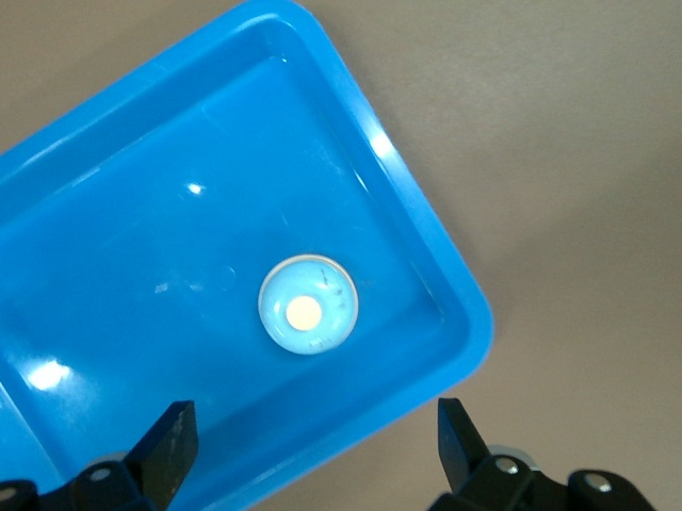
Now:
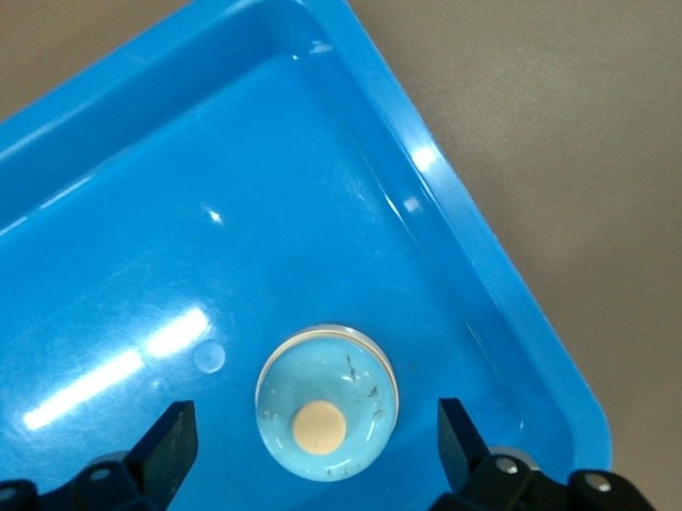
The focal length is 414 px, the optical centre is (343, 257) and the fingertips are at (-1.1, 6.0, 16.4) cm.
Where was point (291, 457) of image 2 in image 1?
[285, 336]
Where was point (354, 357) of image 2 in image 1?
[326, 270]
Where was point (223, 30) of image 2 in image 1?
[229, 45]
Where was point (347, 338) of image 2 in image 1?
[322, 260]
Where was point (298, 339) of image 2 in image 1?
[287, 262]
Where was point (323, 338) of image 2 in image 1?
[304, 261]
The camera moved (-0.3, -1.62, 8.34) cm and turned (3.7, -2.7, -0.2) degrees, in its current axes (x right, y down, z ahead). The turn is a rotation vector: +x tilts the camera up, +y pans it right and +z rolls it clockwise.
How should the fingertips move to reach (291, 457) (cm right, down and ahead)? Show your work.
Same point in image 1: (285, 336)
Lens distortion: small
With the camera's turn undone = (285, 336) rotated by (-3.7, 2.7, 0.2) degrees = (304, 363)
Parallax in y = 363 - 457 = -94 px
Pixels from centre = 363 - 257 = 106 px
Depth = (focal length * move down - pixels from centre * move ahead) / parallax = (414 * (-1.62) - 106 * 8.34) / (-94) = (-670.68 - 884.04) / (-94) = -1554.72 / (-94) = 16.5 cm
Right of the camera = (x - centre x) * depth / focal length = (291 - 343) * 16.5 / 414 = -2.1 cm
Down from the camera = (y - centre y) * depth / focal length = (457 - 257) * 16.5 / 414 = 8.0 cm
From the fingertips = (right, down, depth) - fingertips = (-2.1, 8.0, 16.5) - (-1.1, 6.0, 16.4) = (-1.0, 2.0, 0.1) cm
Would closing now pinch that exact spot? no
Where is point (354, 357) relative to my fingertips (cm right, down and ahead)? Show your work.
Same point in image 1: (326, 270)
Lens distortion: small
With the camera's turn undone = (326, 270) rotated by (-3.7, 2.7, 0.2) degrees = (345, 297)
Parallax in y = 297 - 357 = -60 px
Pixels from centre = 297 - 257 = 40 px
Depth = (focal length * move down - pixels from centre * move ahead) / parallax = (414 * (-1.62) - 40 * 8.34) / (-60) = (-670.68 - 333.6) / (-60) = -1004.28 / (-60) = 16.7 cm
Right of the camera = (x - centre x) * depth / focal length = (354 - 343) * 16.7 / 414 = 0.4 cm
Down from the camera = (y - centre y) * depth / focal length = (357 - 257) * 16.7 / 414 = 4.0 cm
From the fingertips = (right, down, depth) - fingertips = (0.4, 4.0, 16.7) - (-1.1, 6.0, 16.4) = (1.5, -2.0, 0.3) cm
Would closing now pinch that exact spot? no
